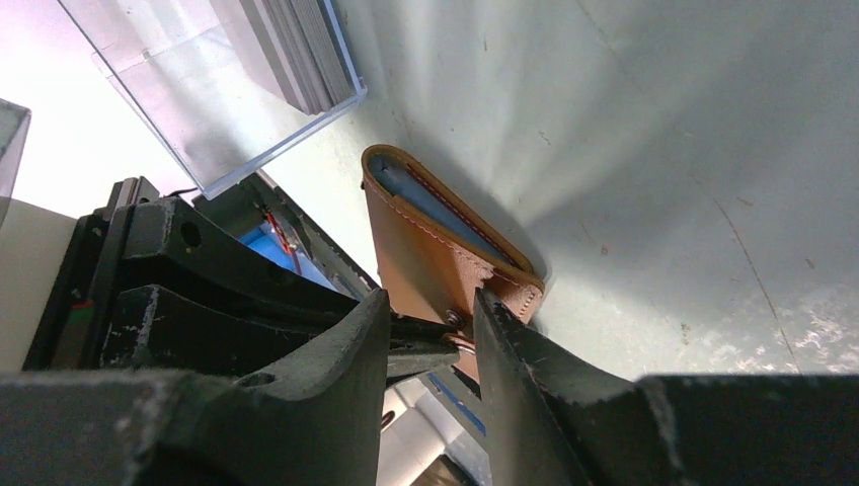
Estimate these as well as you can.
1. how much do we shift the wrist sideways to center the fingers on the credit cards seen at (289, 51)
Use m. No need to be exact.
left 0.04 metres
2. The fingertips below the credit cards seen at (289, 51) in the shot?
yes
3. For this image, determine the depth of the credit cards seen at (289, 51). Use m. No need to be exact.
0.13 metres
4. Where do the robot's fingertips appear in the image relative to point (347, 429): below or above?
above
